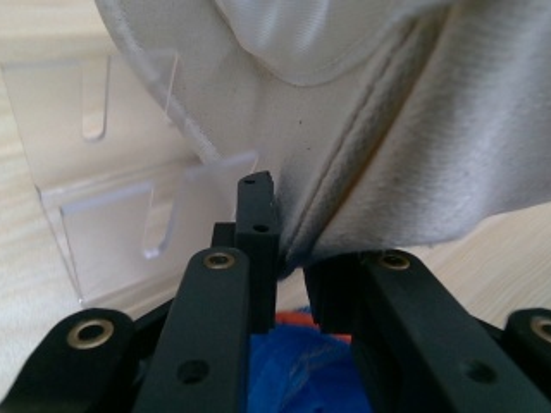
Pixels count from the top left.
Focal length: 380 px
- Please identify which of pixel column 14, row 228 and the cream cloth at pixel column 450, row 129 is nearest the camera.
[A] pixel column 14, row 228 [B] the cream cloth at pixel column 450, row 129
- [B]
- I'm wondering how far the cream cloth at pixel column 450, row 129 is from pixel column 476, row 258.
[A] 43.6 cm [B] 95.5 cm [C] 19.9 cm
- [C]
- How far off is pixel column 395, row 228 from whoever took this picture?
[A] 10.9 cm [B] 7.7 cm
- [B]
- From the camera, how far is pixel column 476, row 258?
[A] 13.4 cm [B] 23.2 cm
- [B]
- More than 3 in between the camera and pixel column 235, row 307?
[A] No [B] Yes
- [A]
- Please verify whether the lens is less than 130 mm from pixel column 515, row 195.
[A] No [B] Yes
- [B]
